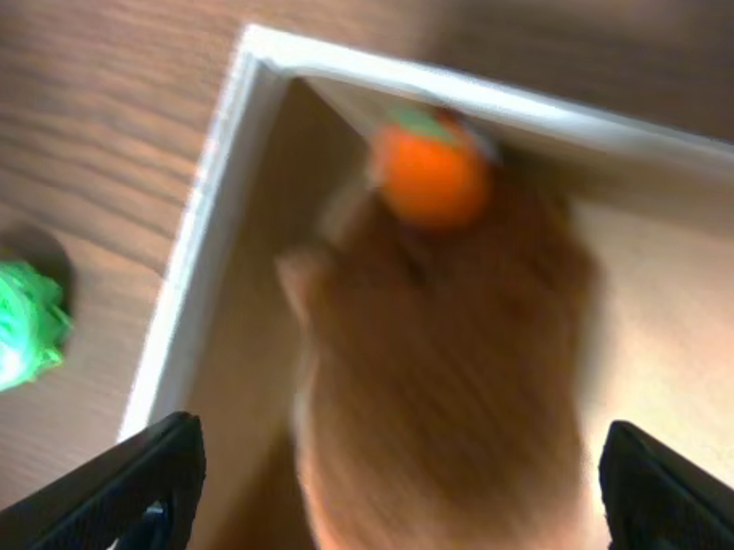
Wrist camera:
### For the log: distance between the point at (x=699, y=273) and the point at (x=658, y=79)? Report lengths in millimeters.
68

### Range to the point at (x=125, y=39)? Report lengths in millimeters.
221

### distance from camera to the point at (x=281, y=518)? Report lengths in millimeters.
188

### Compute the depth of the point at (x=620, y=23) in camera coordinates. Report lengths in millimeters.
176

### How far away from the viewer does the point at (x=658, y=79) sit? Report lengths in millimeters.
174

